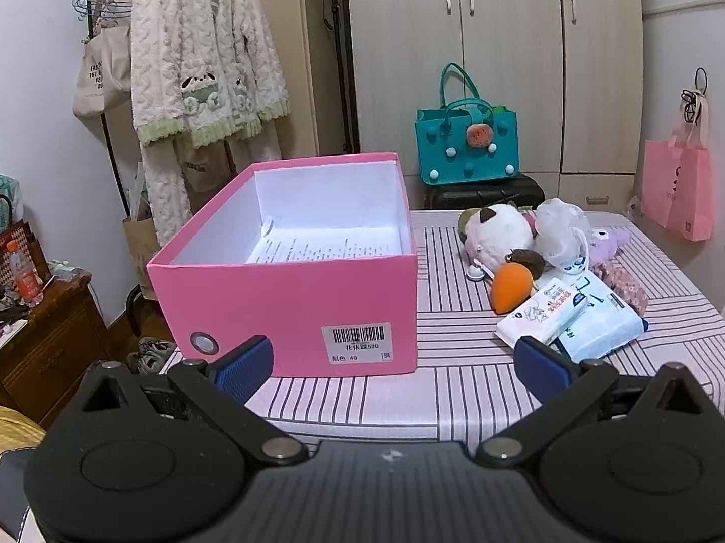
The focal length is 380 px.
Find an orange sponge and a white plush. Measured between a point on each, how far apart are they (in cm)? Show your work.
Orange sponge: at (512, 284), depth ~ 33.4 cm
White plush: at (492, 239), depth ~ 37.2 cm
Offset in the image plane ~ 4.4 cm
Depth offset = 37.2 - 33.4 = 3.8 cm
Distance = sqrt(offset in the image plane**2 + depth offset**2) = sqrt(4.4**2 + 3.8**2) = 5.8 cm
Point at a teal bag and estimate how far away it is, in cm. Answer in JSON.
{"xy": [467, 139], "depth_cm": 95.6}
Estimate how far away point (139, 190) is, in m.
1.157
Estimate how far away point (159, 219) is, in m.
0.838
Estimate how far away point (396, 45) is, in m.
1.006
